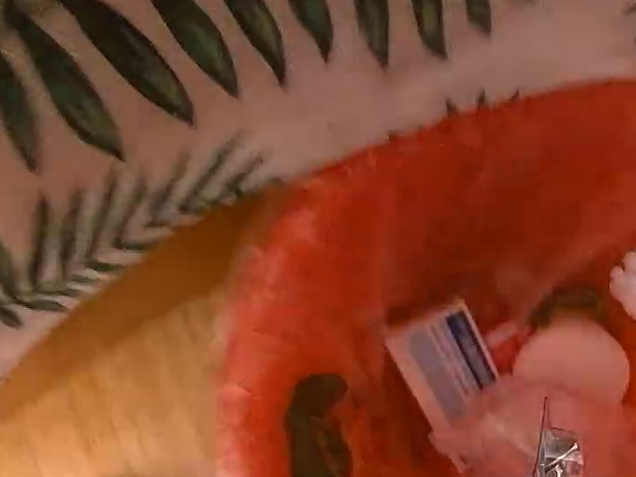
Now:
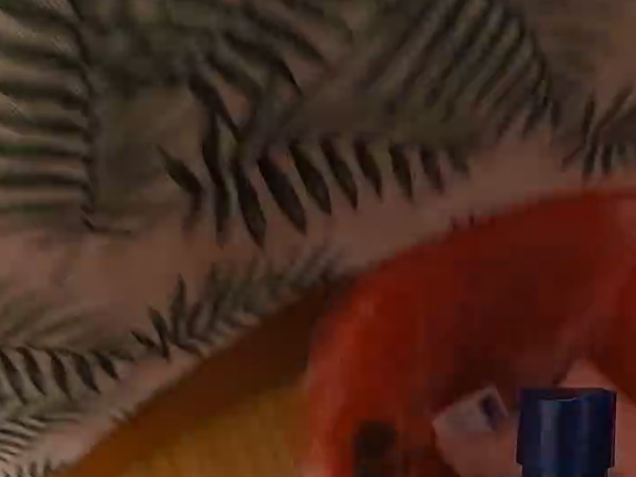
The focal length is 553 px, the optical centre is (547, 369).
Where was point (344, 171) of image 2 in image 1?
[258, 11]
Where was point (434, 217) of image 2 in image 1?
[420, 96]
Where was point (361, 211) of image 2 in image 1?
[294, 82]
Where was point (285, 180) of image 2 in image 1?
[134, 32]
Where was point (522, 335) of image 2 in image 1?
[511, 245]
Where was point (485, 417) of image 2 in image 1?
[454, 340]
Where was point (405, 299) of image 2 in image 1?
[363, 211]
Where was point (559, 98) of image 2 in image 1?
out of view
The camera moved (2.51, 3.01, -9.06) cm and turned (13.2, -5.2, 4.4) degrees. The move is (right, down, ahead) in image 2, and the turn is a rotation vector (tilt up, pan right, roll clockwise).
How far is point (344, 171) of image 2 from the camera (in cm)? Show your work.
In image 1: (258, 11)
Lens distortion: too large to triangulate
Estimated depth ≈ 17.5 cm
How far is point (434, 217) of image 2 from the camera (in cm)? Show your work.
In image 1: (420, 96)
Lens distortion: too large to triangulate
Estimated depth ≈ 23.4 cm
